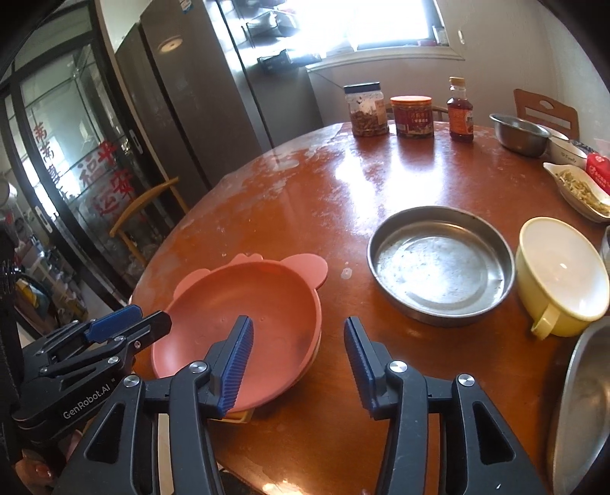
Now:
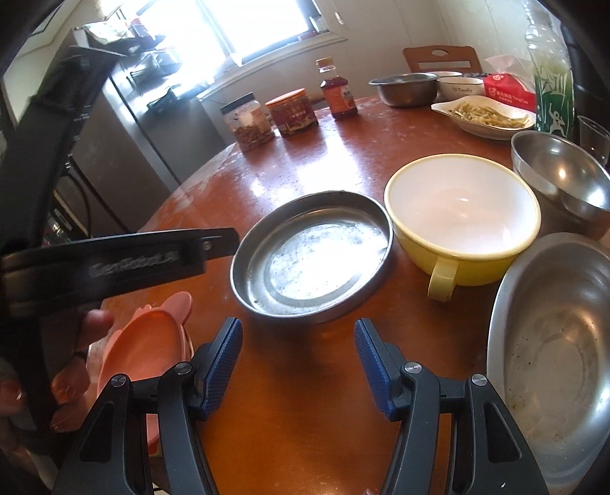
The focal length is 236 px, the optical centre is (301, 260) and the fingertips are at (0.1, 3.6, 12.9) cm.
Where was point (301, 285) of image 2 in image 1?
[427, 287]
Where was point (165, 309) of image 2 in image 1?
[287, 266]
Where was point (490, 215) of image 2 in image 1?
[575, 284]
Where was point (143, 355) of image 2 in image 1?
[240, 306]
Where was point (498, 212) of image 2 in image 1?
[581, 284]
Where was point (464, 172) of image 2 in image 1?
[568, 242]
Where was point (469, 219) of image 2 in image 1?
[559, 281]
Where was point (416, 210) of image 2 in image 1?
[529, 258]
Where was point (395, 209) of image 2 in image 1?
[525, 252]
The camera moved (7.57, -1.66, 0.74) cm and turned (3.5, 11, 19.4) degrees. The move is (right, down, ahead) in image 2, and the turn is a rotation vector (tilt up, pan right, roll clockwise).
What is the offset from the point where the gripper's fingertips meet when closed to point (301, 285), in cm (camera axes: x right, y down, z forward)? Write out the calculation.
Match in image 1: (427, 287)
Lens distortion: too large to triangulate
Depth ≈ 18.6 cm
Right of the camera = (x − centre x) × depth / focal length = (301 − 301) × 18.6 / 236 = 0.0 cm
Down from the camera = (y − centre y) × depth / focal length = (285 − 260) × 18.6 / 236 = 2.0 cm
Offset = (right, down, depth) − fingertips = (0.0, 2.0, 18.6) − (0.1, 3.6, 12.9) = (-0.1, -1.6, 5.7) cm
Between the fingers? no
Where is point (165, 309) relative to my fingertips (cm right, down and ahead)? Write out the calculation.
Match in image 1: (287, 266)
Lens distortion: too large to triangulate
Depth ≈ 17.5 cm
Right of the camera ≈ -11.7 cm
Down from the camera ≈ 4.2 cm
Offset = (right, down, depth) − fingertips = (-11.7, 4.2, 17.5) − (0.1, 3.6, 12.9) = (-11.8, 0.6, 4.6) cm
Between the fingers? no
